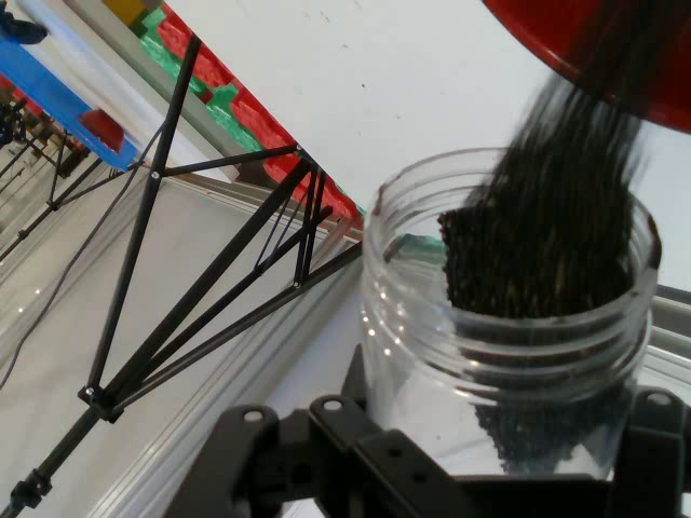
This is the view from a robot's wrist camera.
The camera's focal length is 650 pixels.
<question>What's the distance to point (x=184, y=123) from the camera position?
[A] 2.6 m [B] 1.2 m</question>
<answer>B</answer>
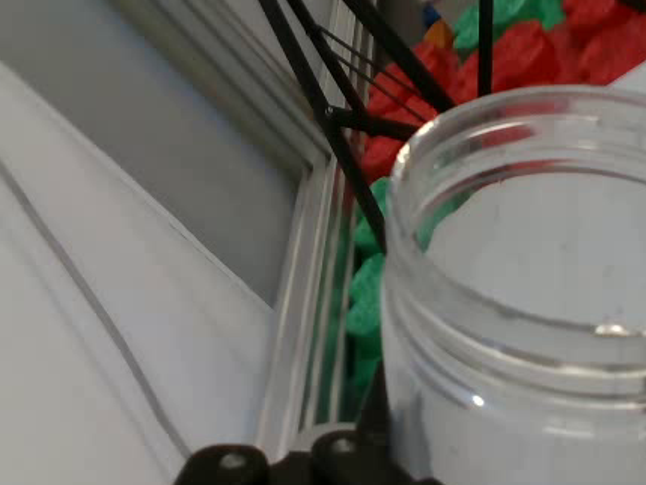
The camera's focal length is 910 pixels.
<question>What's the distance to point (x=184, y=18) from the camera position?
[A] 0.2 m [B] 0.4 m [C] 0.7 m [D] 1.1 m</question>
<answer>D</answer>
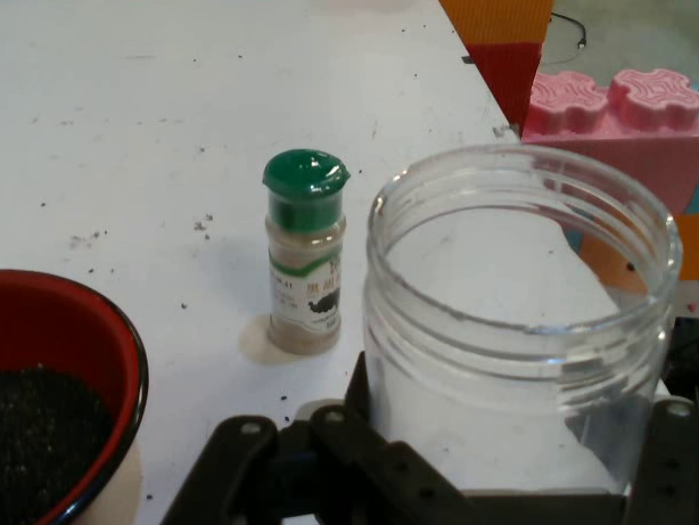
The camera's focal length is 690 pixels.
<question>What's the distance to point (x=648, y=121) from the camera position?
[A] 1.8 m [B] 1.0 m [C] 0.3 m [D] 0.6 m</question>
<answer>B</answer>
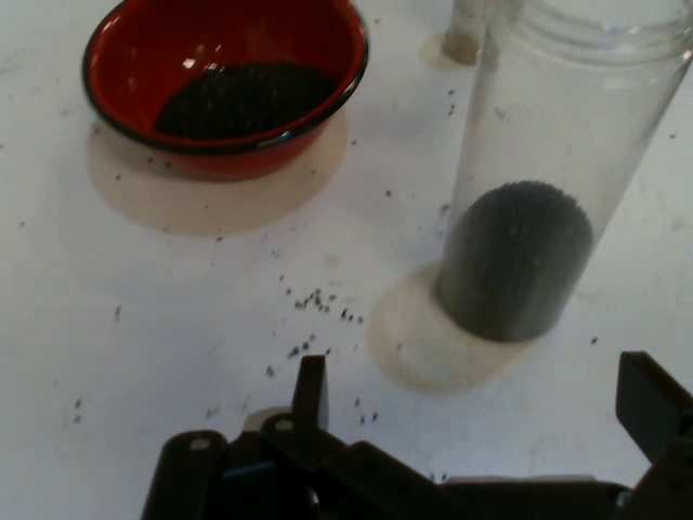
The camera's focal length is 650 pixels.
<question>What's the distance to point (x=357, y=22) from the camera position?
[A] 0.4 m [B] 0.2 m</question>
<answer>A</answer>
